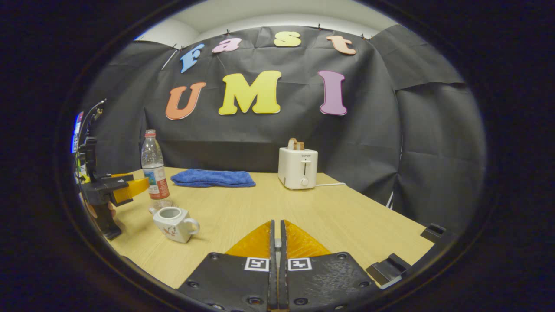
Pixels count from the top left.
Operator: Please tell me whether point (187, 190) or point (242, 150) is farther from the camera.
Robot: point (242, 150)
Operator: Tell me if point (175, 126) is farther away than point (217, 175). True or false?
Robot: true
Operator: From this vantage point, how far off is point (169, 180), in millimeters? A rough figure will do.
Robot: approx. 485 mm
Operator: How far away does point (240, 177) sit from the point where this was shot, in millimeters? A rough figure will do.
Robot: approx. 595 mm
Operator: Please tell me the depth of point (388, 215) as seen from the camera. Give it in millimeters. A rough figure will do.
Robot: approx. 270 mm
